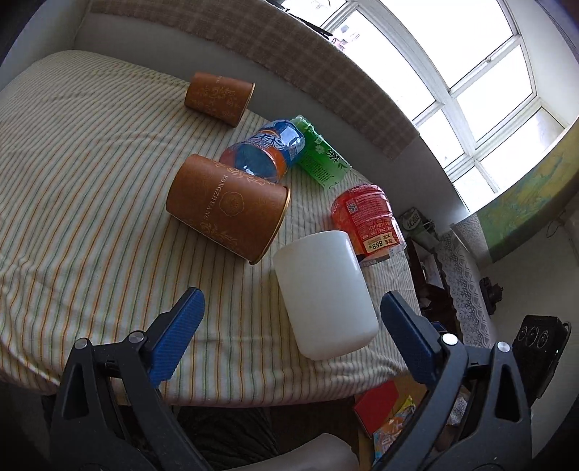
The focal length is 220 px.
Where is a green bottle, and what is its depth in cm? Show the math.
Position in the image: (320, 154)
Endpoints: (299, 165), (326, 141)
Apparent size = √((326 - 299)² + (165 - 141)²) = 36 px
Real size ≈ 5.4 cm
Distance from the camera = focal length × real size / apparent size = 220 × 5.4 / 36 = 33.0 cm
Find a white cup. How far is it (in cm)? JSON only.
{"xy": [323, 294], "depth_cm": 15.1}
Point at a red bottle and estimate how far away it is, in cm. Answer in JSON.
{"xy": [367, 221], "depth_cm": 26.1}
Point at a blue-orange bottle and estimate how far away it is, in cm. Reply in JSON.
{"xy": [266, 150], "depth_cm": 19.2}
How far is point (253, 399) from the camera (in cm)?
13.0
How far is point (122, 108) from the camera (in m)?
0.180
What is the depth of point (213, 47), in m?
0.314
